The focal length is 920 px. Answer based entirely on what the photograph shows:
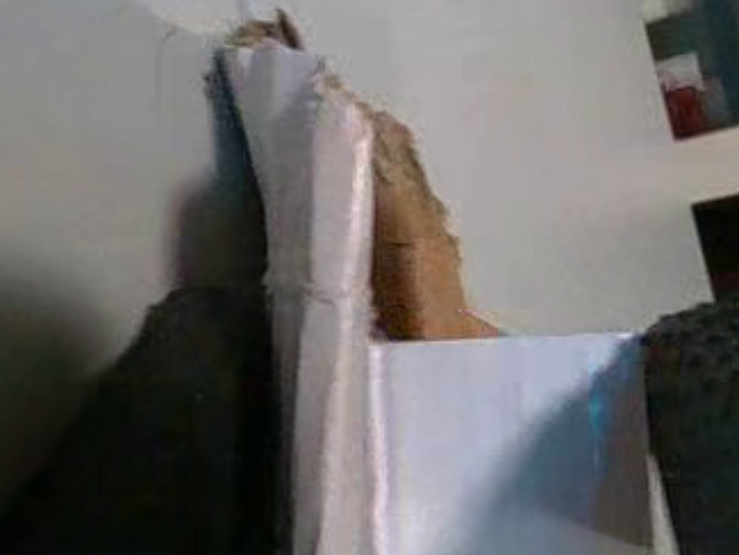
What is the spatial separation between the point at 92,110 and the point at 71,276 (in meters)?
0.019

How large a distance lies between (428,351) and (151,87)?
0.044m

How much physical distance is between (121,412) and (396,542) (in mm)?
34

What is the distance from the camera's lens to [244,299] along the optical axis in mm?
91

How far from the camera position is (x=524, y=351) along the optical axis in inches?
3.86

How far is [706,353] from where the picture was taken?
8.7 centimetres

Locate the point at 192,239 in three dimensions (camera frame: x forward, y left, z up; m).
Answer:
(0.106, 0.020, 0.004)

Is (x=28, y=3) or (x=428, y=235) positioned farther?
(x=428, y=235)

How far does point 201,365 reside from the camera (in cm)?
7.8

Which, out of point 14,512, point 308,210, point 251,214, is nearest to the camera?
point 14,512

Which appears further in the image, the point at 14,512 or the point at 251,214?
the point at 251,214

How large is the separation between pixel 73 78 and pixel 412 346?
44 mm

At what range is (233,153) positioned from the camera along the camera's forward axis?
0.116 meters

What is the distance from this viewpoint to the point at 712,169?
0.845 metres

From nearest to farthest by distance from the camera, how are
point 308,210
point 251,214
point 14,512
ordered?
point 14,512
point 308,210
point 251,214

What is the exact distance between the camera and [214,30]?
11.9 centimetres

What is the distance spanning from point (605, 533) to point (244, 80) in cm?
6.8

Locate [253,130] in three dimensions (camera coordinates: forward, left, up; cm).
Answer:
(10.8, 1.4, 1.7)

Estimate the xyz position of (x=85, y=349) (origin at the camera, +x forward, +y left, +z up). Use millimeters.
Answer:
(88, 27, -7)

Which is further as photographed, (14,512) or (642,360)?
(642,360)

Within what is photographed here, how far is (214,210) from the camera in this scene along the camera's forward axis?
0.111 meters

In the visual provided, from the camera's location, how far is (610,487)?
0.321 feet
